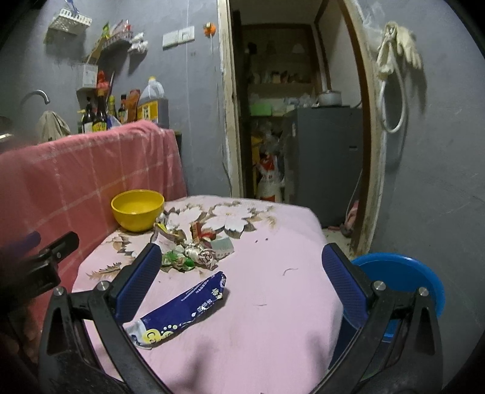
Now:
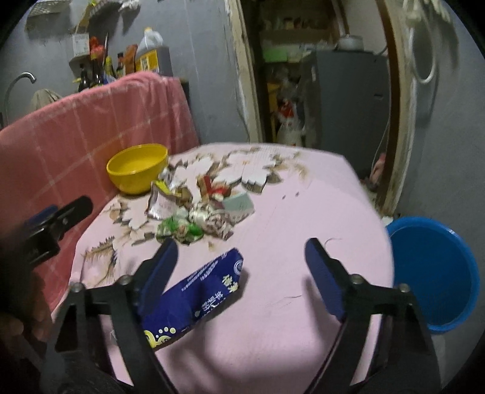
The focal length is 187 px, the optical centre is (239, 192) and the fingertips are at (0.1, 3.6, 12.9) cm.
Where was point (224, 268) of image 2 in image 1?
[213, 284]
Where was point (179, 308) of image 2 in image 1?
[179, 311]
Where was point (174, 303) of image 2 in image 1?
[175, 308]
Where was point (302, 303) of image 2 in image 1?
[268, 309]
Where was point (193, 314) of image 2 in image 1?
[191, 315]
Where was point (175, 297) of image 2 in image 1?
[175, 304]
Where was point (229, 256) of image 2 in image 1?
[216, 277]
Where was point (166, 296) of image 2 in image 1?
[169, 304]
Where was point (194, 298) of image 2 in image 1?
[191, 303]
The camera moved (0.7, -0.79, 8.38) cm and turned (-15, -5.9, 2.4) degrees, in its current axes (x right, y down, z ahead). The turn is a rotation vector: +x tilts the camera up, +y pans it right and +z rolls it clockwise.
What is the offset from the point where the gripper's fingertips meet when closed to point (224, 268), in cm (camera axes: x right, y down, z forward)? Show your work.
Same point in image 1: (213, 284)
Lens distortion: too large to triangulate
Depth by eye: about 14.3 cm
Right of the camera: about -1.2 cm
Down from the camera: about 6.2 cm
Offset = (right, down, depth) - fingertips = (-1.2, 6.2, 14.3) - (0.1, 3.6, 12.9) = (-1.3, 2.6, 1.4) cm
If I closed now, would that point be between the fingertips? no
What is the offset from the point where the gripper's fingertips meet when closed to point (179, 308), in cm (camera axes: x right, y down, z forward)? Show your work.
Same point in image 1: (179, 311)
Lens distortion: too large to triangulate
Depth by eye: about 12.9 cm
Right of the camera: about -5.0 cm
Down from the camera: about 9.8 cm
Offset = (right, down, depth) - fingertips = (-5.0, 9.8, 12.9) - (0.1, 3.6, 12.9) = (-5.1, 6.2, 0.0) cm
If I closed now, would that point be between the fingertips? no
